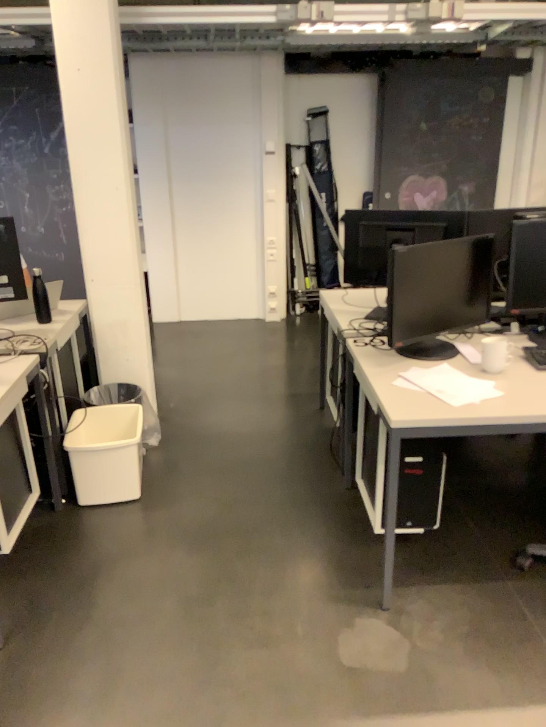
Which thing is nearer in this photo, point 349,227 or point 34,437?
point 34,437

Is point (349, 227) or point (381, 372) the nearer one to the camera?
point (381, 372)

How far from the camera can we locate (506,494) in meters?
2.70

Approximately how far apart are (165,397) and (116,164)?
1.49 meters

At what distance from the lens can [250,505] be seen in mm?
2680

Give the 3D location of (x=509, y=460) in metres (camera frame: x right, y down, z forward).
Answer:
(1.15, 0.51, 2.91)

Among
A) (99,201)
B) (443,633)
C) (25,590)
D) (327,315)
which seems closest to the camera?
(443,633)

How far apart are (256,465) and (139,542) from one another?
0.76 m

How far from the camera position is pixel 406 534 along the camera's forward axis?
238 cm

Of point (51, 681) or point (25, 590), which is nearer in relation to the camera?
point (51, 681)

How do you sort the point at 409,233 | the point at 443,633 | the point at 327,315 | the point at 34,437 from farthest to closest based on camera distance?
1. the point at 327,315
2. the point at 409,233
3. the point at 34,437
4. the point at 443,633

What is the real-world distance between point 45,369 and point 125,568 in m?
0.90

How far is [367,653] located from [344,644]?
75mm

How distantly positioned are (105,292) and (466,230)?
5.93 ft

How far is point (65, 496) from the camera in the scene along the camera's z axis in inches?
109

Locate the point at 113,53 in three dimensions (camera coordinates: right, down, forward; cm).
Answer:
(-74, -141, 281)

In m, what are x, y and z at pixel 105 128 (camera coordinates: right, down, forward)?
(-0.80, -1.09, 2.88)

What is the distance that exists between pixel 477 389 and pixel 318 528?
3.08ft

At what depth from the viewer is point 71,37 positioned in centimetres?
273

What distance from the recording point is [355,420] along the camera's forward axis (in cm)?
250

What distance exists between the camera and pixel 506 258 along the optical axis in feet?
8.87

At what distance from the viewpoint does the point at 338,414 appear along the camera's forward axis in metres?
2.93

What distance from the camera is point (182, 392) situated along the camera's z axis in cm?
390
